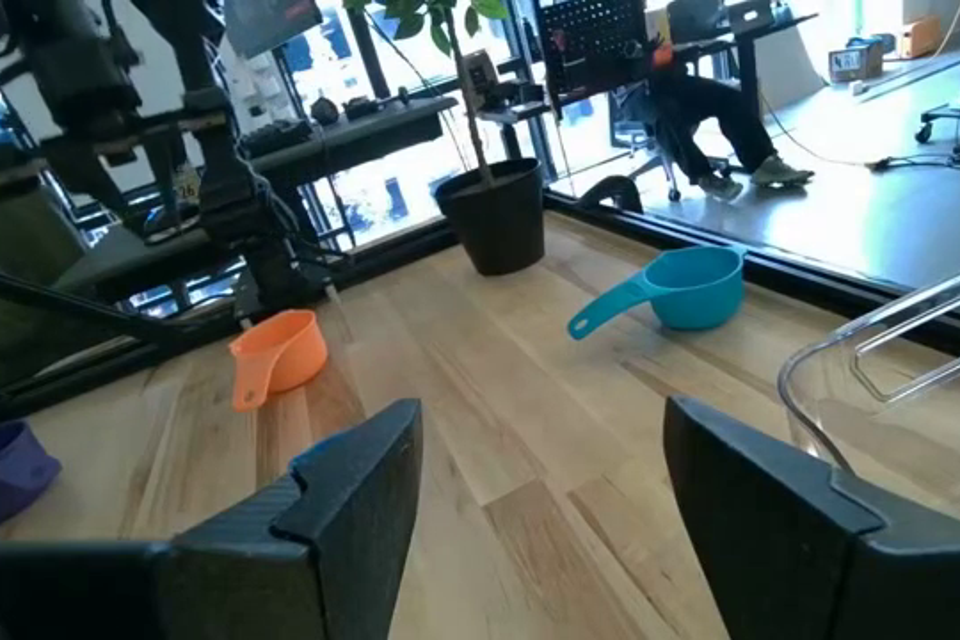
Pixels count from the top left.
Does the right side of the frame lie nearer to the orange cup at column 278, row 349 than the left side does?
no
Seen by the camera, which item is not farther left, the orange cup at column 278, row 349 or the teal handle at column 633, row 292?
the teal handle
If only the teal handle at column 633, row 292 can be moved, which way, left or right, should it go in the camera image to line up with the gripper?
left
